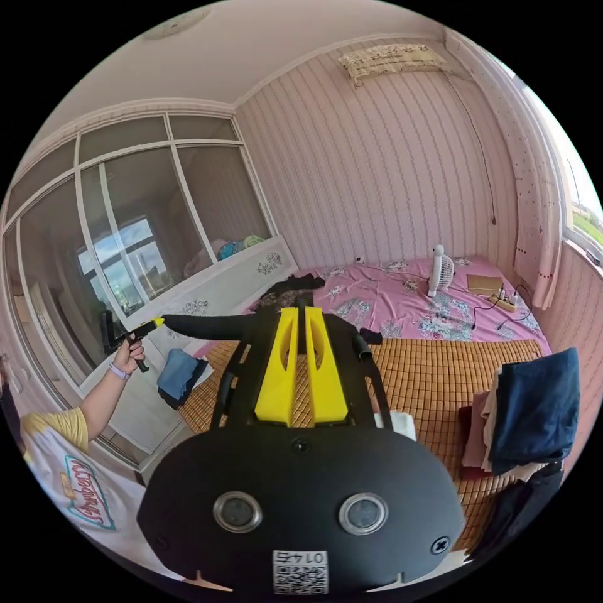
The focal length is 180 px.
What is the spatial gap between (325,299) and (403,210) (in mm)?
1043

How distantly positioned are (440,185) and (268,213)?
1715mm

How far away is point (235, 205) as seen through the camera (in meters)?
1.767

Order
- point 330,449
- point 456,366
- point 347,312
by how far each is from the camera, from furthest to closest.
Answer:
point 347,312
point 456,366
point 330,449

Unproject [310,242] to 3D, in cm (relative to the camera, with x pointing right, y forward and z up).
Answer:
(8.3, 182.0, 70.6)

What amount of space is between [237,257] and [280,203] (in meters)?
0.781

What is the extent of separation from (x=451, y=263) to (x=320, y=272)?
1204 mm

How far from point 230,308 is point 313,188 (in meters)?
1.345

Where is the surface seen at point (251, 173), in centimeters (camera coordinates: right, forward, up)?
(-54.9, 151.5, 143.7)

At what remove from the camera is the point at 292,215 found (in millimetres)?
1717

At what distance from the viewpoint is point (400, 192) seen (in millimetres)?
1161

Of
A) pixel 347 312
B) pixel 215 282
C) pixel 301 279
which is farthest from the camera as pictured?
pixel 301 279

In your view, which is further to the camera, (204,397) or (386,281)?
(386,281)

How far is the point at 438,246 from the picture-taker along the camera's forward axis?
2.678ft

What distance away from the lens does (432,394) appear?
473 mm

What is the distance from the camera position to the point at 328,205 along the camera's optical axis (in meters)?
1.508

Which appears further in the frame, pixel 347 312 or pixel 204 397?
pixel 347 312

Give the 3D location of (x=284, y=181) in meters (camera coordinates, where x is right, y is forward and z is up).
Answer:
(-0.190, 1.521, 1.278)

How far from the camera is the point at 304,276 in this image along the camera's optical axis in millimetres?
1666

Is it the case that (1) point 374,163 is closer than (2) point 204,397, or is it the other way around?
(2) point 204,397

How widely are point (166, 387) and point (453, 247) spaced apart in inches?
95.25

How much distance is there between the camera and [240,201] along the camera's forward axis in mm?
1720

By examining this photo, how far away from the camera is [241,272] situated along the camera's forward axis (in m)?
1.489
